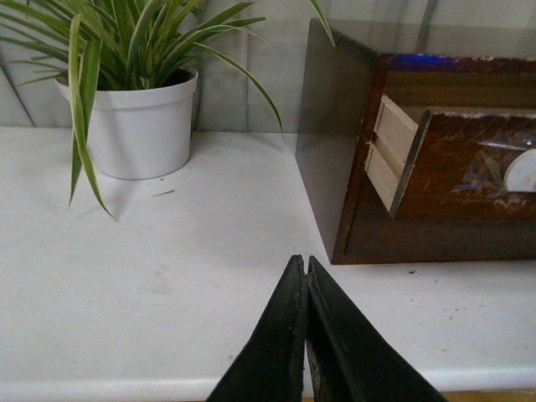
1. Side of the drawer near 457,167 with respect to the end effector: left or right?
right
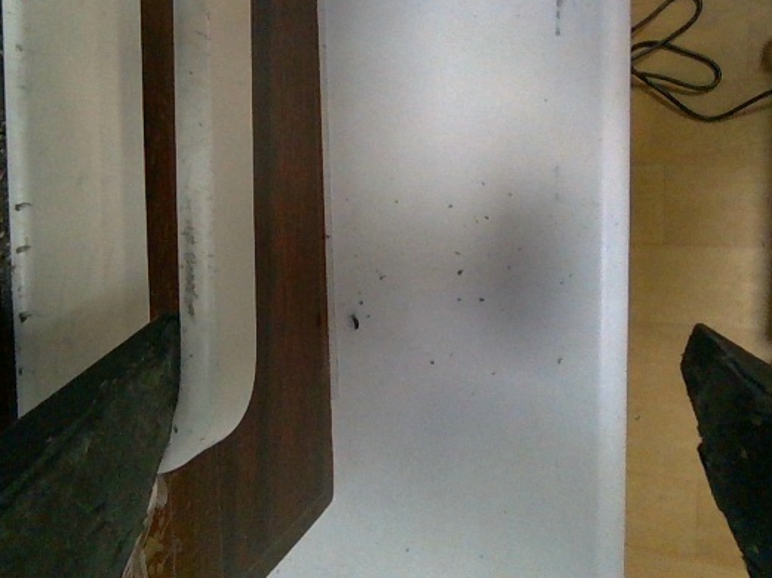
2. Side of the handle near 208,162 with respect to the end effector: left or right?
left
